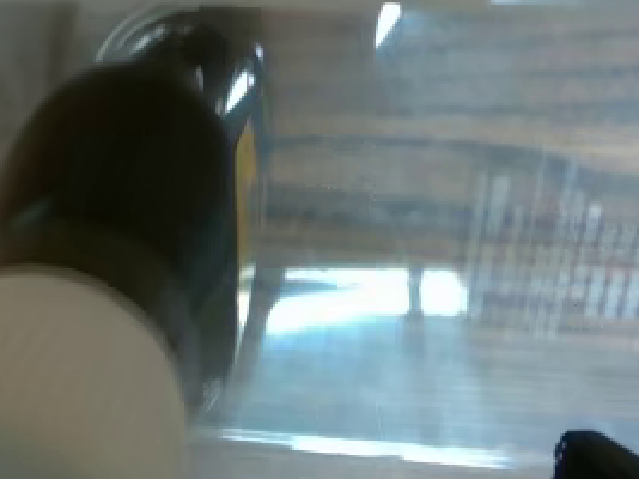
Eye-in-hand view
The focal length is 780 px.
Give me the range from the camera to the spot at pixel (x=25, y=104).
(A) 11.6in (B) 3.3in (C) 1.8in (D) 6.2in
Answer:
(D)
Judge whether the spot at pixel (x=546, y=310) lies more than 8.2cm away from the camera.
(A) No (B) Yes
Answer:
(B)
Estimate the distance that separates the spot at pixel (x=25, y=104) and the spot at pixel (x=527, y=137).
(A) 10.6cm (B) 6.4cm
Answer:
(A)
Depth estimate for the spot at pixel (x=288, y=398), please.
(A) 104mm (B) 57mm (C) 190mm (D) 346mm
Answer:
(C)
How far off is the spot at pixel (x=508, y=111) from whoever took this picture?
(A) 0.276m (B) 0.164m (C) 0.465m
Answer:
(B)
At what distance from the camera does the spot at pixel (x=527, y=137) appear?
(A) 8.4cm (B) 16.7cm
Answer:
(B)
